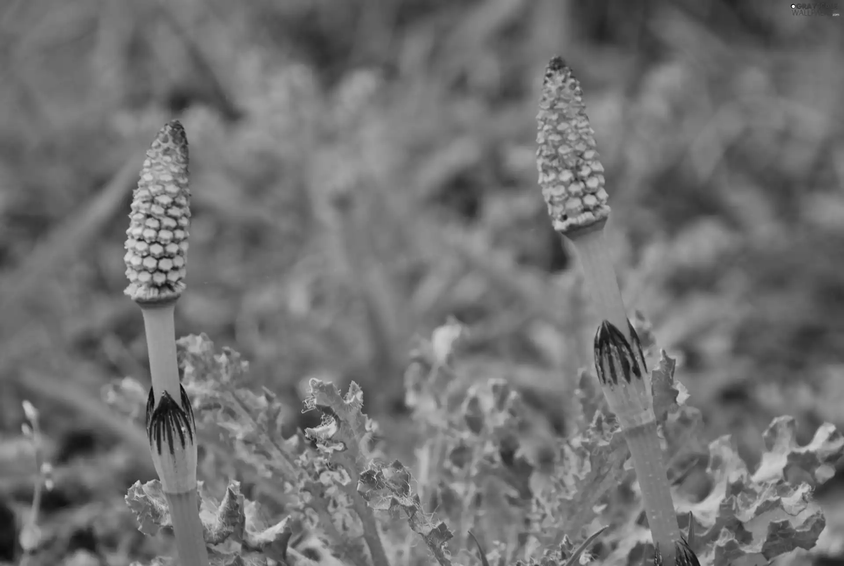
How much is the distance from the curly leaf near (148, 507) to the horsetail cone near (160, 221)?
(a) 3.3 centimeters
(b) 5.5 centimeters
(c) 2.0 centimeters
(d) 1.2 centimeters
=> b
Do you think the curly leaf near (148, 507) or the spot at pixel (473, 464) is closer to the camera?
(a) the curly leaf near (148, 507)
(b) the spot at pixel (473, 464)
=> a
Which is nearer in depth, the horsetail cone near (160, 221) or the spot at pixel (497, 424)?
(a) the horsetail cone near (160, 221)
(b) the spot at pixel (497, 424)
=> a
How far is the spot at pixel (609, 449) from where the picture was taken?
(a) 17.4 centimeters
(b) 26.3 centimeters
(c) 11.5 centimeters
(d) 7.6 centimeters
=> b
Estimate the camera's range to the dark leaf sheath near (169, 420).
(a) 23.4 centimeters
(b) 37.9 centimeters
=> a
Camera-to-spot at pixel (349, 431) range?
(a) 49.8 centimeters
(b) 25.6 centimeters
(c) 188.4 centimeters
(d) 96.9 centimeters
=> b
